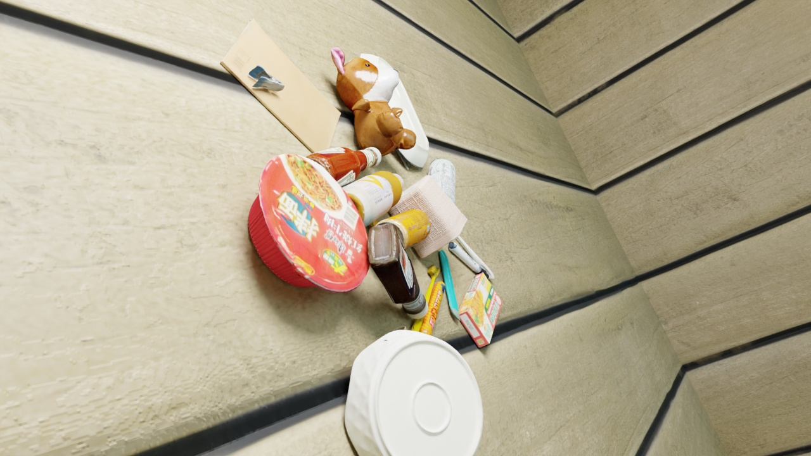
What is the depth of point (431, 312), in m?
0.955
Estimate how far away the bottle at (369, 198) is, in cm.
92.8
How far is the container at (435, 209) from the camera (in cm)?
103.8
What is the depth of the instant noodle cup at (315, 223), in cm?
74.4
